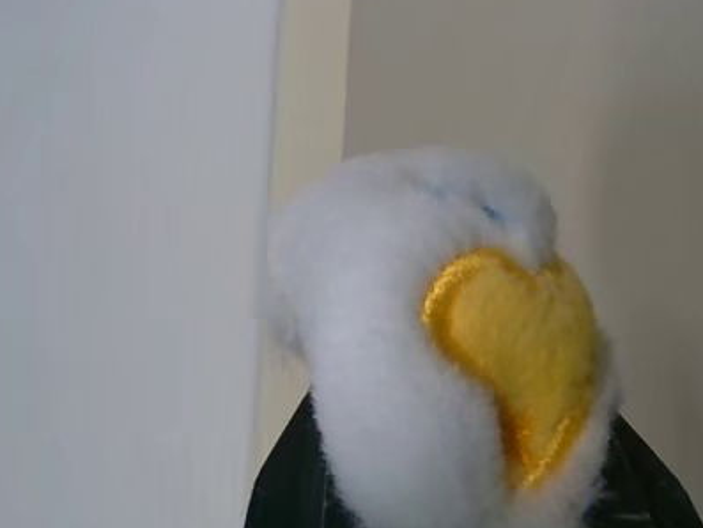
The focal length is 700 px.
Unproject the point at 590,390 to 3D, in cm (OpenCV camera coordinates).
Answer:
(2.3, 1.2, 6.5)

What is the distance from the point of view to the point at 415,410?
0.195ft

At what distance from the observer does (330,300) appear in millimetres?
66

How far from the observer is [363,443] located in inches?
2.39

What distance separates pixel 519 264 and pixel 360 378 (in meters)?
0.019

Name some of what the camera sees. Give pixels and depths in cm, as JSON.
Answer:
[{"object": "yellow heart", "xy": [505, 344], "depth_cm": 6.1}]

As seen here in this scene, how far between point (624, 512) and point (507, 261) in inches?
0.98

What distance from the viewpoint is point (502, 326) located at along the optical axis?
0.201 ft

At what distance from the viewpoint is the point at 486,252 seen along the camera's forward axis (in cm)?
6.6

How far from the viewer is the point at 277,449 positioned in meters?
0.067

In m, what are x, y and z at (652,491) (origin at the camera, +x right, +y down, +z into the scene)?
(0.028, 0.021, 0.063)

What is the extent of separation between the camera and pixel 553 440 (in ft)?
0.204

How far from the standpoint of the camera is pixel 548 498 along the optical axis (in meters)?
0.060

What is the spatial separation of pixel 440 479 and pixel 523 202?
0.033m
